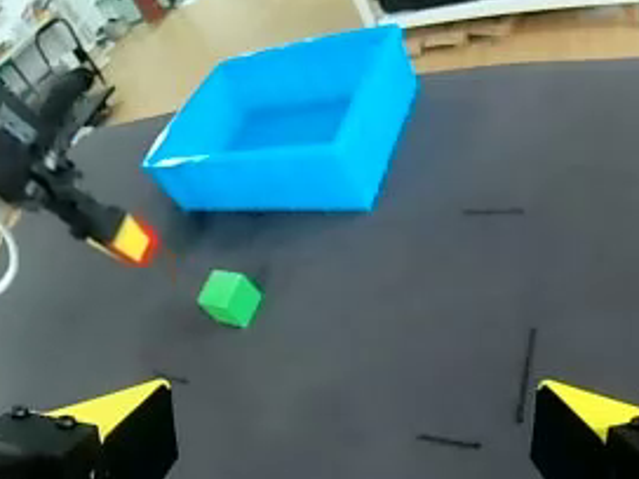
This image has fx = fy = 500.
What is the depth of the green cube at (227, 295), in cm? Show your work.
Physical size ≈ 4.7 cm
Edge pixels: (202, 283), (257, 311)
Size in pixels = √((257 - 202)² + (311 - 283)²) = 62 px
Distance = focal length · physical size / size in pixels = 500 · 4.7 / 62 = 37.9 cm
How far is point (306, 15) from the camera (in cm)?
255.6
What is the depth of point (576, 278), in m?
0.286
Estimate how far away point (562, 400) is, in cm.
9.6
